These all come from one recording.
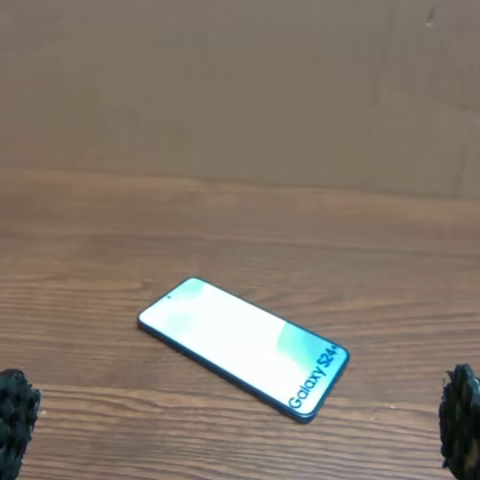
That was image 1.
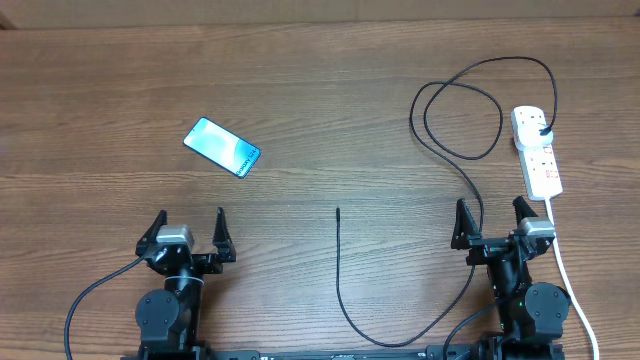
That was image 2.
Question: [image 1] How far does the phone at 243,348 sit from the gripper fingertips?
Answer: Approximately 0.235 metres.

